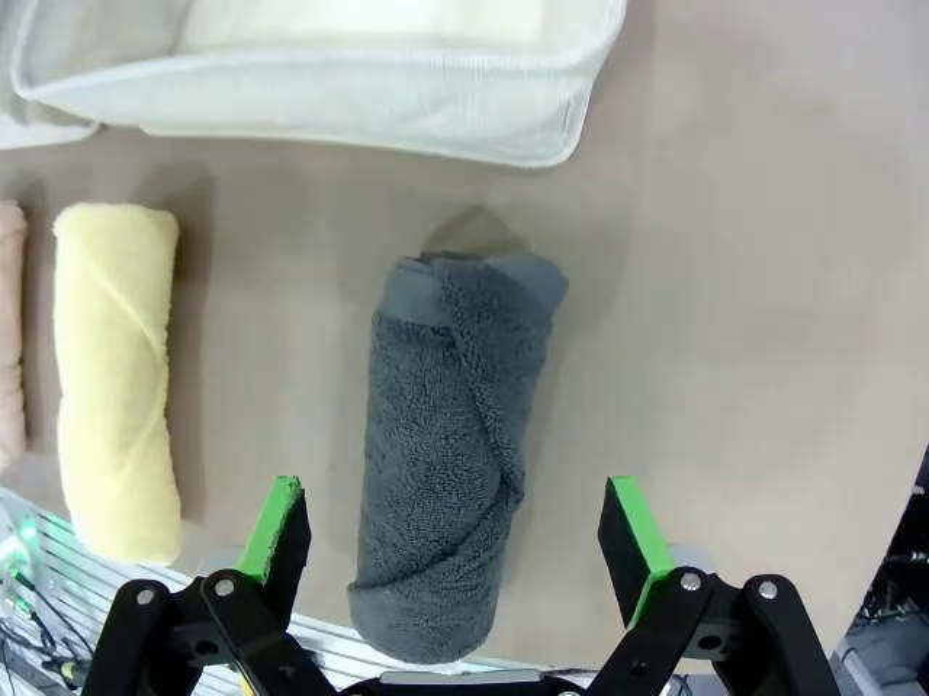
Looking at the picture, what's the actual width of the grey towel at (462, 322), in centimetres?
Approximately 6.8 cm.
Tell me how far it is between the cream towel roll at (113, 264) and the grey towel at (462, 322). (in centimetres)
~18.7 cm
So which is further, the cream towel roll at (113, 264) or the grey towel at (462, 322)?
It would be the cream towel roll.
